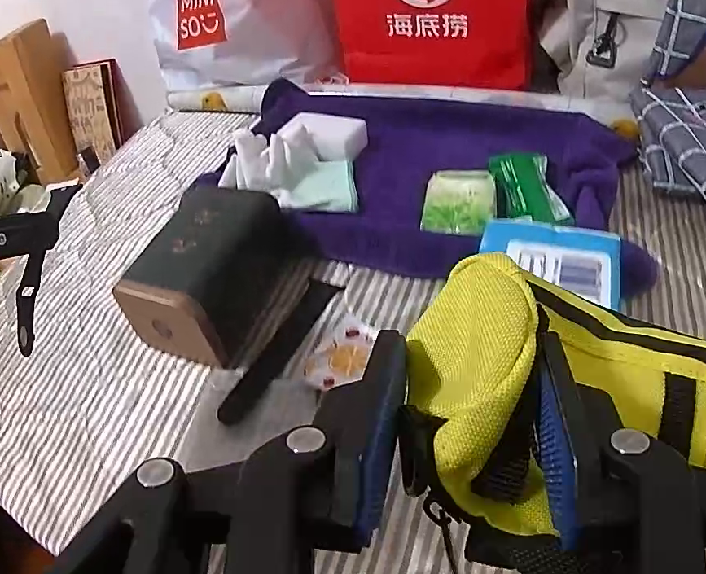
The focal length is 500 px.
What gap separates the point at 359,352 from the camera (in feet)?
1.065

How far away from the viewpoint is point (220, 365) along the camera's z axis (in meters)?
0.335

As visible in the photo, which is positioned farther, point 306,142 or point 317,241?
point 306,142

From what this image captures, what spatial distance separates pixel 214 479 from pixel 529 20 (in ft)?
1.814

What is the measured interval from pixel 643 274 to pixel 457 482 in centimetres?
28.9

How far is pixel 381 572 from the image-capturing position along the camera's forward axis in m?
0.233

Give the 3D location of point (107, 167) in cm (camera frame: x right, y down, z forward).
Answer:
(-32.2, -13.8, 57.8)

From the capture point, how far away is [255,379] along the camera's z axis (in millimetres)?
328

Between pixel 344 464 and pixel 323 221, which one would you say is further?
pixel 323 221

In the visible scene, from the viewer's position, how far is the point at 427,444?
3.75 inches

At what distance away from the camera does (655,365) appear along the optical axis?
4.43 inches

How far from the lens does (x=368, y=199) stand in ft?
1.429

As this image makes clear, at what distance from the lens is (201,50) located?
564 millimetres

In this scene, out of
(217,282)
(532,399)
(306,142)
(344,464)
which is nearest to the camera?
(344,464)

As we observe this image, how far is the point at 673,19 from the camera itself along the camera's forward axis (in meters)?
0.358

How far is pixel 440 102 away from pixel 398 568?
425 millimetres

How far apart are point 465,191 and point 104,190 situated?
423mm

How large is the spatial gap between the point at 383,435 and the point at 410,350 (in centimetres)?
3.1

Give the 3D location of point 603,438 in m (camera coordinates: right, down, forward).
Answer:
(0.040, 0.027, 0.074)

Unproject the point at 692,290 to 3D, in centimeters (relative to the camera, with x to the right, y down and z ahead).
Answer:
(24.7, 0.9, 30.9)

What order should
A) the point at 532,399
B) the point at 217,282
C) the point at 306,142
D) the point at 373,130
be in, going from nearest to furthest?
the point at 532,399
the point at 217,282
the point at 306,142
the point at 373,130

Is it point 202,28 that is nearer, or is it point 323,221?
point 323,221

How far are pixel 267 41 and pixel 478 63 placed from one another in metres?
0.256
